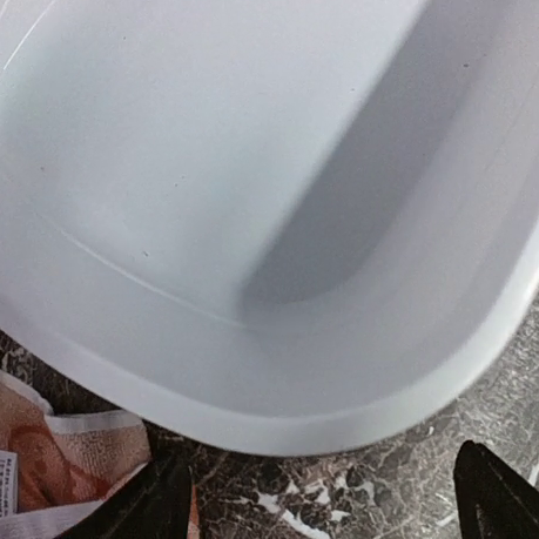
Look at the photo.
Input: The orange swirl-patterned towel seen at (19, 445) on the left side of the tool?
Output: yep
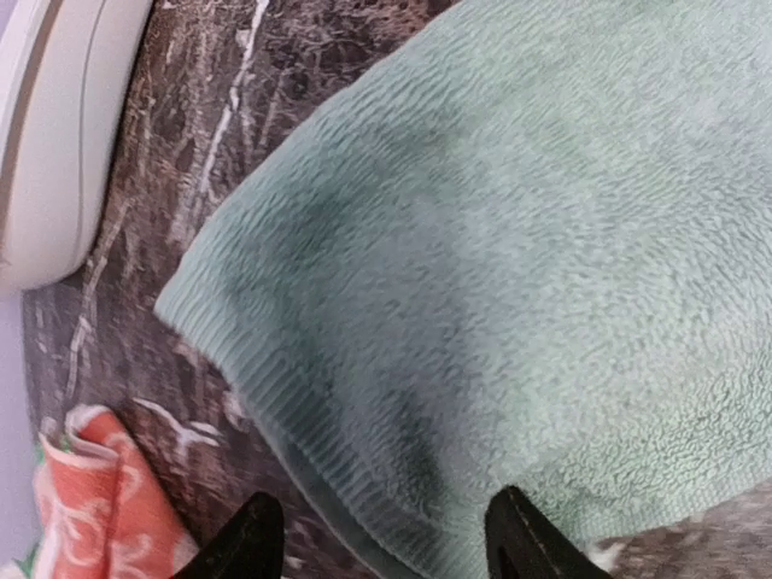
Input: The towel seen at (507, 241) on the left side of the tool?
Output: nope
